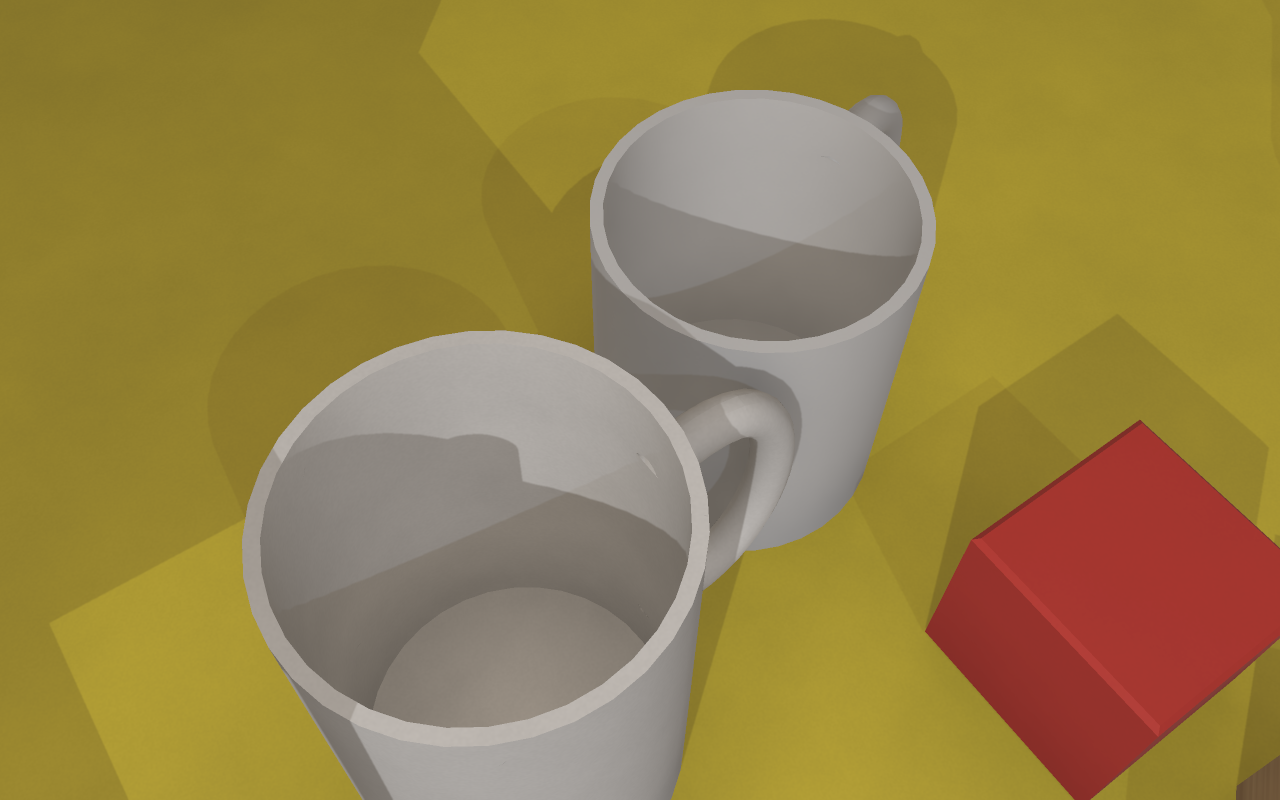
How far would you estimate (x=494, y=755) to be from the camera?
0.656ft

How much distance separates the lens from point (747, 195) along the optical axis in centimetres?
33.0

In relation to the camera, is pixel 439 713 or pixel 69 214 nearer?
pixel 439 713

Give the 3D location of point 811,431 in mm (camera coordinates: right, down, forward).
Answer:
(39, 7, 291)

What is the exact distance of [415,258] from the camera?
1.284 ft

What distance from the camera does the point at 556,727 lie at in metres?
0.197

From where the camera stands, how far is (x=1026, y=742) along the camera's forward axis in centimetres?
30.8

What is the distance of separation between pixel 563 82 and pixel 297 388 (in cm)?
14.5

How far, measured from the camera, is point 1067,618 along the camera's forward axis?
0.270 m

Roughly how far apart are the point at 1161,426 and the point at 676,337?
17.1cm

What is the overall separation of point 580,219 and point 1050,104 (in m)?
0.166

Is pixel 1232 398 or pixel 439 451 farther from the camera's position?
pixel 1232 398

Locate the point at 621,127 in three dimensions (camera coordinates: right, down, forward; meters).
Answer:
(-0.006, -0.091, 0.423)

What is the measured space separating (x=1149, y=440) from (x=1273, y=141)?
0.184 meters

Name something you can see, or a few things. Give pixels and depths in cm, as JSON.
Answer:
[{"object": "mug", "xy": [500, 566], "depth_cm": 31.6}]

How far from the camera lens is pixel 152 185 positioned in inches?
16.01

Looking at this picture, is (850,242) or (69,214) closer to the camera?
(850,242)

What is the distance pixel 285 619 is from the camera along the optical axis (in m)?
0.224
